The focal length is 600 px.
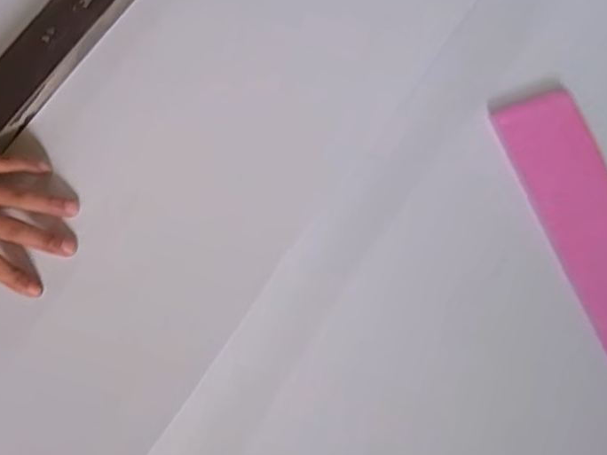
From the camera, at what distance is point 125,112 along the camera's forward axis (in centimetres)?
60.3

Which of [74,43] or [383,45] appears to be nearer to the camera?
[74,43]

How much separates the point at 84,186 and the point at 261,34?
9.68 inches

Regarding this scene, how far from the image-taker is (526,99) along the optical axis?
2.127 ft

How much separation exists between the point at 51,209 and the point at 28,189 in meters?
0.026

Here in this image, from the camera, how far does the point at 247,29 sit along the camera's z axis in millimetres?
640

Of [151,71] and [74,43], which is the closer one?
[74,43]

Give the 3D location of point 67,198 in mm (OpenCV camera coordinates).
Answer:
(-214, -27, 524)

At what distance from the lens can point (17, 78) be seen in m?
0.535

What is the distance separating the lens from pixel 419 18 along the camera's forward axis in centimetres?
66.3

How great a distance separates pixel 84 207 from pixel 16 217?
0.279 feet

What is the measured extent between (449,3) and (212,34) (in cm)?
25.1

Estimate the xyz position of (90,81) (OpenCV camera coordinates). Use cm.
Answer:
(-21.6, -14.9, 59.3)

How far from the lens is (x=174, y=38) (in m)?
0.621

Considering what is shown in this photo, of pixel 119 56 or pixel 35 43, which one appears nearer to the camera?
pixel 35 43

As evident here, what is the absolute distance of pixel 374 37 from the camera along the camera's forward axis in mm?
658

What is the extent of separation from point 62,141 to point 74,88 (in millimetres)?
56

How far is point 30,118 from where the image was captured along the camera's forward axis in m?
0.546

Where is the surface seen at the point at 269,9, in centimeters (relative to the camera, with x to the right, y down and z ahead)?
(-3.8, -23.1, 64.4)

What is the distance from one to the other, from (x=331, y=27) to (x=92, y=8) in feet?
0.813

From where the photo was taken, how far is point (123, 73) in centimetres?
60.6
